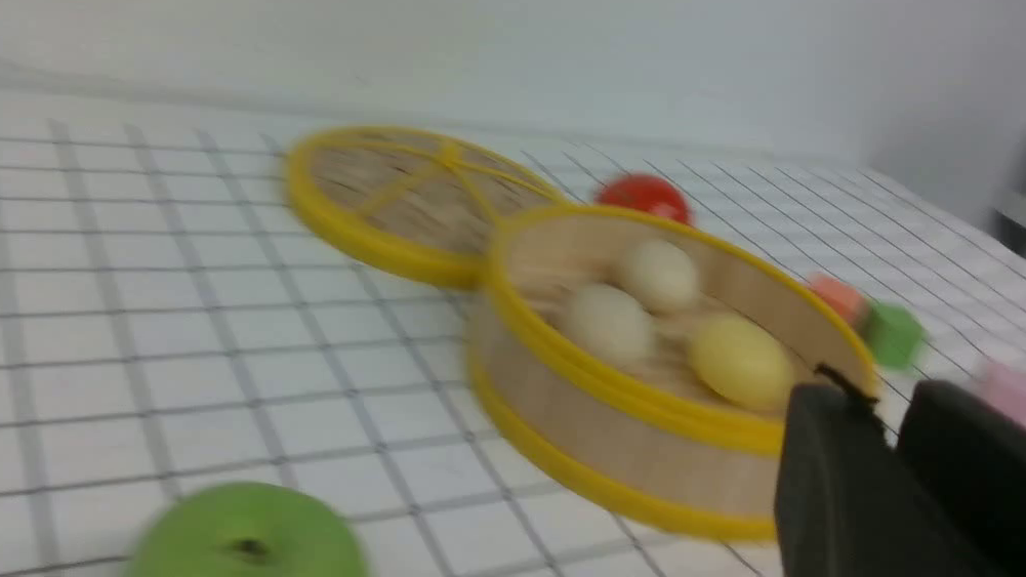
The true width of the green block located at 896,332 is 4cm.
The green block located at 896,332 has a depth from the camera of 63cm.
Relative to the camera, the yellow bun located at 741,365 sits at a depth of 49cm.
